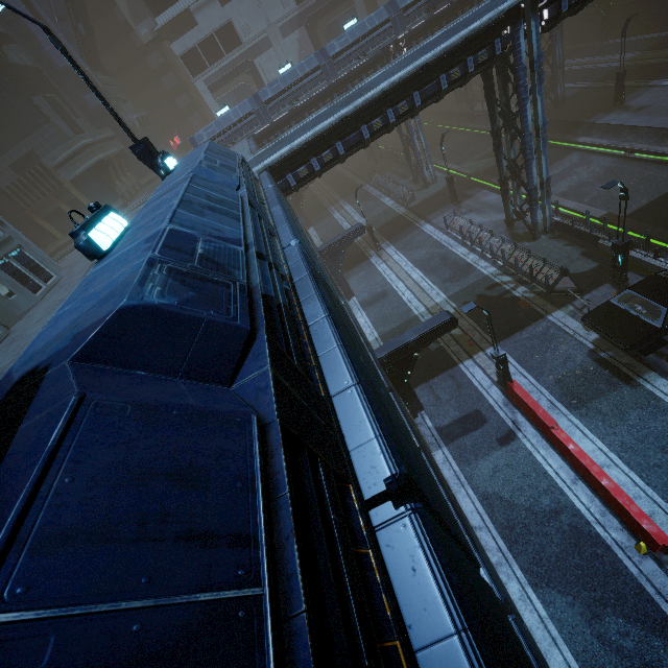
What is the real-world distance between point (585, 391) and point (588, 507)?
4.68m

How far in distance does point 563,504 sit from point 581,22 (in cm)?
5415

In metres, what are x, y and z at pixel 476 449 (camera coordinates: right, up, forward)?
(6.14, -4.97, 14.39)

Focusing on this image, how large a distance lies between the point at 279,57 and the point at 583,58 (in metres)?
36.0

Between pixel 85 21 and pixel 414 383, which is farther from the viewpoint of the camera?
pixel 85 21

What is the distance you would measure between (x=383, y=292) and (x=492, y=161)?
20127 millimetres

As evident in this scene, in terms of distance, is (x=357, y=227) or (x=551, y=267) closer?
(x=551, y=267)

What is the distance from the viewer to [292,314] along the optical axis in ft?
15.6

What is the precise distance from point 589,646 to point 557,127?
122 feet

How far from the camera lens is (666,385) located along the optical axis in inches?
502

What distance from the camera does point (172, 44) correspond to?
4100 cm

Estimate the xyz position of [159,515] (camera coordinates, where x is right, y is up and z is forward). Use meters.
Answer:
(-0.73, -0.75, 1.39)

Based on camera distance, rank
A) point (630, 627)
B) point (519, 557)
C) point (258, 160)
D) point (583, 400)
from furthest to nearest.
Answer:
1. point (258, 160)
2. point (583, 400)
3. point (519, 557)
4. point (630, 627)

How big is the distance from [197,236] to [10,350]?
1409cm

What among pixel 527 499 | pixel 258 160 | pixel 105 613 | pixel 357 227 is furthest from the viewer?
pixel 357 227

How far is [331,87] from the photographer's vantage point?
2630cm

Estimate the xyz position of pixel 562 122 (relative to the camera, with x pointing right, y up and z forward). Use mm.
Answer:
(20495, 18994, 30016)

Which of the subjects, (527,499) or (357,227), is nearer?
(527,499)

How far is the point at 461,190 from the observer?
2977 centimetres

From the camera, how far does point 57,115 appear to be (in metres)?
30.9

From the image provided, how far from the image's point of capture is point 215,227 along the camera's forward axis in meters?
4.52

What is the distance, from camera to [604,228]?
1858 cm

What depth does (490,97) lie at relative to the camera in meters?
18.2
